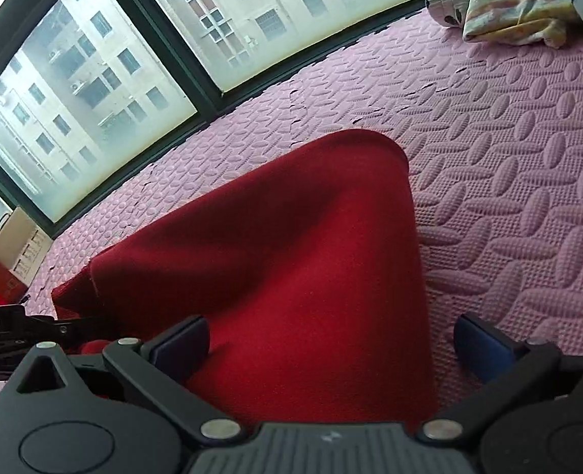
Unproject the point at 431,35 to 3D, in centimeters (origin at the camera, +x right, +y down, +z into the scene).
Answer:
(17.2, -25.4, 40.4)

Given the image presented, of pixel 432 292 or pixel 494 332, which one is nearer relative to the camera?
pixel 494 332

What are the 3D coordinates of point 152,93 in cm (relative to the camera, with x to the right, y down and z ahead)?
(-27.9, -27.7, 67.3)

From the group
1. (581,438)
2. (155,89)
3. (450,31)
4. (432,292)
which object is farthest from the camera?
(155,89)

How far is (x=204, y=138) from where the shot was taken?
0.585m

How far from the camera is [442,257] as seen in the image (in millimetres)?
186

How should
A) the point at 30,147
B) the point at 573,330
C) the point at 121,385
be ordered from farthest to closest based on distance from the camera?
1. the point at 30,147
2. the point at 573,330
3. the point at 121,385

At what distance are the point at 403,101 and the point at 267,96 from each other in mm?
291

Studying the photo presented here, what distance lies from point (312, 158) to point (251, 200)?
33 millimetres

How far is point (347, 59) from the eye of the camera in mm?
495

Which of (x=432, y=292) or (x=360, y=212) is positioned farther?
(x=432, y=292)

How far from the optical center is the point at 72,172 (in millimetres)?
795

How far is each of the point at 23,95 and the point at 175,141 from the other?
408mm

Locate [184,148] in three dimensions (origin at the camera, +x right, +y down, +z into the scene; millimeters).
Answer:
(-183, -148, 613)

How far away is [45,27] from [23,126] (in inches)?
10.02

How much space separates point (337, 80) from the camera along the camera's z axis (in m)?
0.453

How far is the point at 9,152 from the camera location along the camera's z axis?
0.748 metres

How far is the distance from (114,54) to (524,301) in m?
0.752

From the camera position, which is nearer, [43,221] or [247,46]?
[247,46]

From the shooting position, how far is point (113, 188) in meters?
0.754

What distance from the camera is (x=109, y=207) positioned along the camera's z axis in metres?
0.659

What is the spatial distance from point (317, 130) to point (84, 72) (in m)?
0.564

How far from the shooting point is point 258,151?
42.2 centimetres
